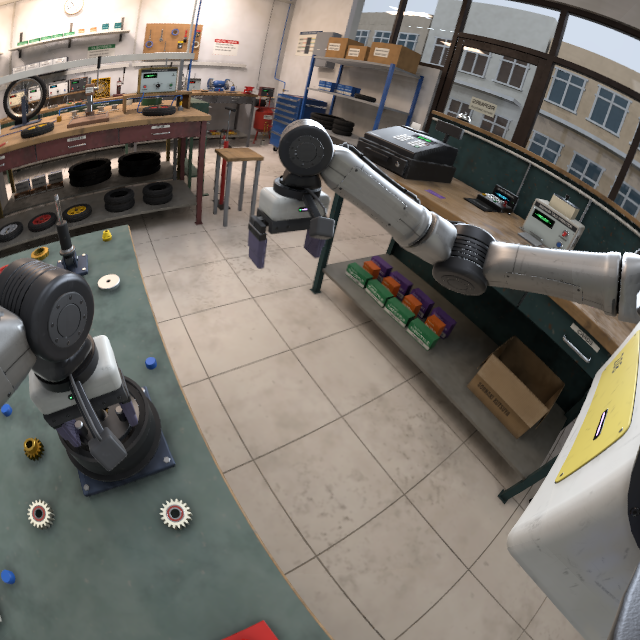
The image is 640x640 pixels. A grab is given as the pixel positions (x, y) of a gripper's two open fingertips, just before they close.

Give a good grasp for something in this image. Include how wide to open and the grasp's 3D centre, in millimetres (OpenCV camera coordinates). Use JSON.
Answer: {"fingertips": [[36, 535], [50, 496]], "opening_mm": 61, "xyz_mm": [-358, 254, 252]}

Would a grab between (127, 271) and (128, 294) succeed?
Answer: No

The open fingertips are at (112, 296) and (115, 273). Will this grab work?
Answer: Yes

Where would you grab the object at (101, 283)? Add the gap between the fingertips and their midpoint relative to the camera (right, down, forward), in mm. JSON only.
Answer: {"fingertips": [[94, 290], [124, 281]], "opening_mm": 72, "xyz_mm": [-451, -74, 589]}

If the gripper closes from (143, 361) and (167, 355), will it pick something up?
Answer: No

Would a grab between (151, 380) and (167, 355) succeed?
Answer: No

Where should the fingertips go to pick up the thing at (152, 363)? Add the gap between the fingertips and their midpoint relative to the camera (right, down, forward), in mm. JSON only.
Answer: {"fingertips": [[139, 368], [162, 361]], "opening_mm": 42, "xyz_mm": [-278, 74, 478]}

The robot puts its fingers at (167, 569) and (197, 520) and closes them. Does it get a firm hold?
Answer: No

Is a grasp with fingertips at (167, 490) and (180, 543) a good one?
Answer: Yes

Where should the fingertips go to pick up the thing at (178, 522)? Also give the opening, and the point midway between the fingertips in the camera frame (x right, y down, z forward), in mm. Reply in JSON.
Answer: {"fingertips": [[158, 529], [194, 501]], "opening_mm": 62, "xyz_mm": [-177, 242, 321]}

